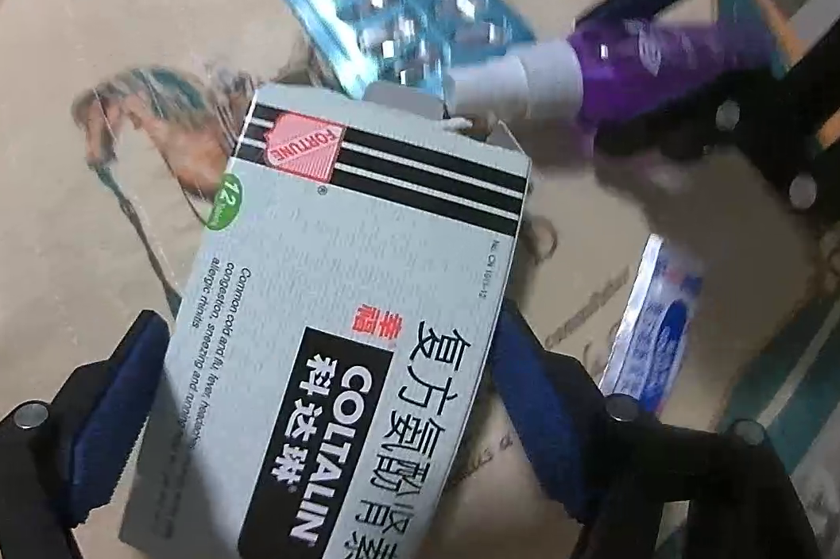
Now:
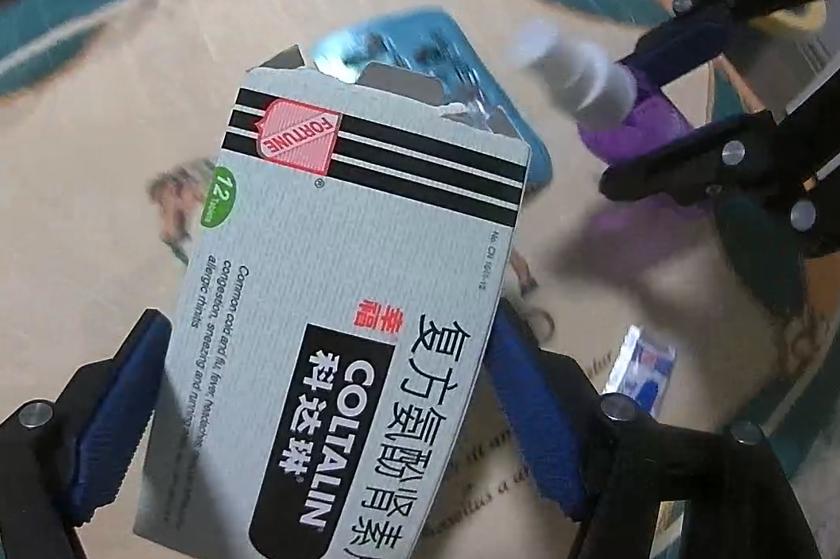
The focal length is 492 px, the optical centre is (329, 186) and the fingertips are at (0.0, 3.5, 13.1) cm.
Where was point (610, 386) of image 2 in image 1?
[629, 315]
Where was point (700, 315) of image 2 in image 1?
[725, 226]
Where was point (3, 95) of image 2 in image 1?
out of view
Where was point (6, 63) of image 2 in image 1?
out of view
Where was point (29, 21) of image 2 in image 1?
out of view
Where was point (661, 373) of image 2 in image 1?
[689, 293]
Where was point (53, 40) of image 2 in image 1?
out of view
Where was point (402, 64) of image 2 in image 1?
out of view
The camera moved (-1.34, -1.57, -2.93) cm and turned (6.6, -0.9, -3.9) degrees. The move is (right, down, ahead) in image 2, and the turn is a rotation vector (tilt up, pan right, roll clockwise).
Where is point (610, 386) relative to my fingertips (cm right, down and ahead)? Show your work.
Match in image 1: (629, 315)
Lens distortion: too large to triangulate
Depth ≈ 14.4 cm
Right of the camera ≈ 10.0 cm
Down from the camera ≈ 7.1 cm
From the fingertips = (right, down, depth) − fingertips = (10.0, 7.1, 14.4) − (0.0, 3.5, 13.1) = (10.0, 3.6, 1.3) cm
If I closed now, would that point be between the fingertips? no
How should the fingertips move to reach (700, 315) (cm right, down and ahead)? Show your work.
Match in image 1: (725, 226)
Lens distortion: too large to triangulate
Depth ≈ 15.5 cm
Right of the camera ≈ 15.4 cm
Down from the camera ≈ 5.3 cm
From the fingertips = (right, down, depth) − fingertips = (15.4, 5.3, 15.5) − (0.0, 3.5, 13.1) = (15.4, 1.8, 2.4) cm
If I closed now, would that point be between the fingertips? no
